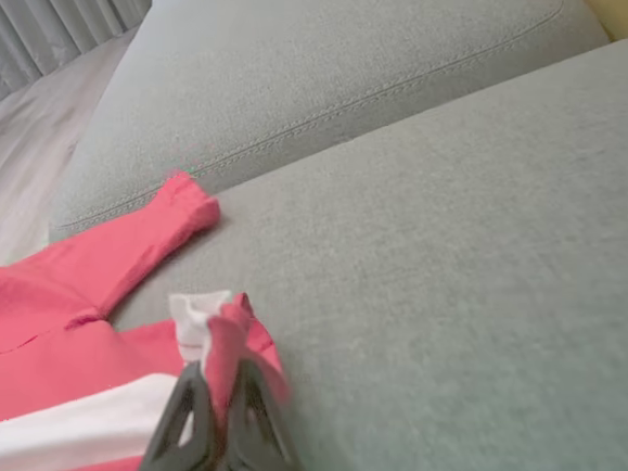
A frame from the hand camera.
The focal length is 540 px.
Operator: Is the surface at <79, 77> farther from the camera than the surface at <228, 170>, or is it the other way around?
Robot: the surface at <79, 77>
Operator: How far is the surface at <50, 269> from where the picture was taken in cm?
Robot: 28.1 cm
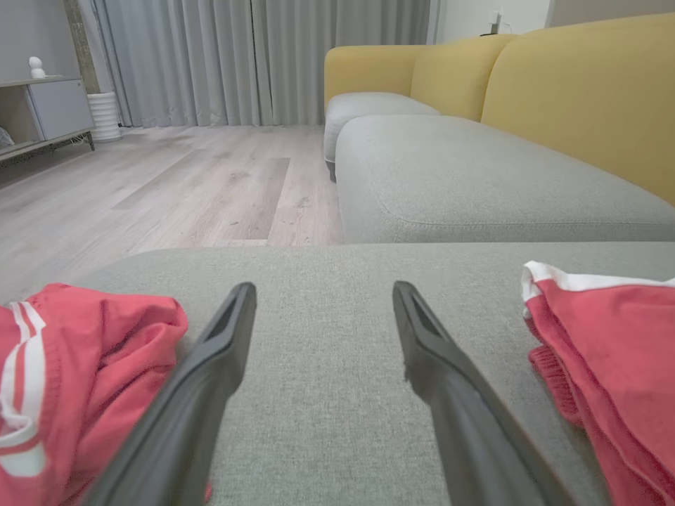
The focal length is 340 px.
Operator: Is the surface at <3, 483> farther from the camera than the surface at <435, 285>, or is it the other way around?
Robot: the surface at <435, 285>
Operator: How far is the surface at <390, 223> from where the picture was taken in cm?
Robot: 57.6 cm
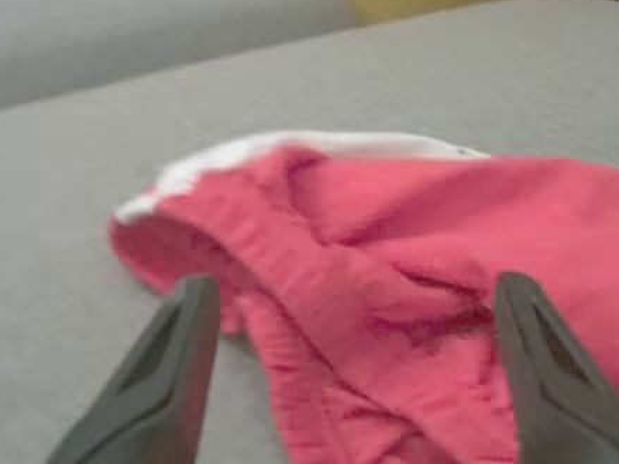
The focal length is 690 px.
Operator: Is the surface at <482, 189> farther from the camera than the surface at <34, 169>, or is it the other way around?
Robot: the surface at <34, 169>
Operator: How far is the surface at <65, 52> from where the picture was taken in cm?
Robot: 51.2 cm
